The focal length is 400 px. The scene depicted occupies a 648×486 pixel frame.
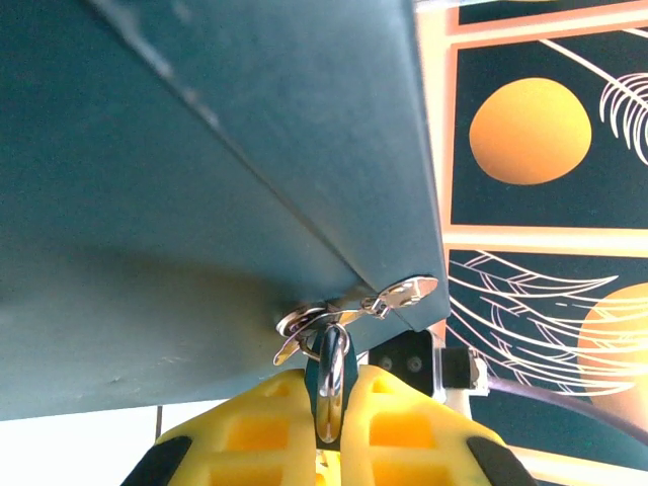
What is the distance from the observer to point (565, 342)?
0.61 meters

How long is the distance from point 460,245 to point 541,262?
126mm

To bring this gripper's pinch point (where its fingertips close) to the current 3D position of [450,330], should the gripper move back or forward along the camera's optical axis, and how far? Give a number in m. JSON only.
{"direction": "forward", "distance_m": 0.577}

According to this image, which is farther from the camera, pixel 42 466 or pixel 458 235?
pixel 458 235

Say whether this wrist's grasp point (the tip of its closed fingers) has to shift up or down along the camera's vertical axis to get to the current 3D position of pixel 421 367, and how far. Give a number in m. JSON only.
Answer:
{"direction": "down", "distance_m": 0.035}

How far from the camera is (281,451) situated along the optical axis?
0.06 meters

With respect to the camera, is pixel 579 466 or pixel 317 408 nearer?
pixel 317 408

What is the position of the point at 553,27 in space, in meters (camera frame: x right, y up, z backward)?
(0.376, 0.354, -0.645)

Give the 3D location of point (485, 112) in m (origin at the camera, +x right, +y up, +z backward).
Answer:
(0.276, 0.224, -0.673)

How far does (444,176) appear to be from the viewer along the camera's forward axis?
2.253 feet

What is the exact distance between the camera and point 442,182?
2.253 ft

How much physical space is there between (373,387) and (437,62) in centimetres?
73.9

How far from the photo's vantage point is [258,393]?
79 mm

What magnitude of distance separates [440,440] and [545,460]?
0.68 meters

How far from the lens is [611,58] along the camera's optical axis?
61.6 cm

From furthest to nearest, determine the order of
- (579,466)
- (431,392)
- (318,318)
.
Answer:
1. (579,466)
2. (431,392)
3. (318,318)

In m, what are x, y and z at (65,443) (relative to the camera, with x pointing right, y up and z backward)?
(-0.095, -0.073, -0.146)

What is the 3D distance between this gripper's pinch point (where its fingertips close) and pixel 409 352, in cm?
15.2

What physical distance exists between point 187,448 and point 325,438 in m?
0.03

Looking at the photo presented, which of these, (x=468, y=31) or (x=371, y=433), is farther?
(x=468, y=31)

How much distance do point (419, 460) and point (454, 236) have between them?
2.142ft

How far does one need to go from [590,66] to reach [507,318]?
0.42 meters

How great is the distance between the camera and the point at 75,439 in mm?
150

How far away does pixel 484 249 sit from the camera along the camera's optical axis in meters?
0.66

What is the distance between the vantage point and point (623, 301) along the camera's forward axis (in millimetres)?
591

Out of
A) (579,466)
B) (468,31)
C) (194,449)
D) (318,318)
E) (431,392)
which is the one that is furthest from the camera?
(468,31)

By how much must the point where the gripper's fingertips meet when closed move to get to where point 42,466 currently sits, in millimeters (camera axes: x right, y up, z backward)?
(-99, -43, -45)
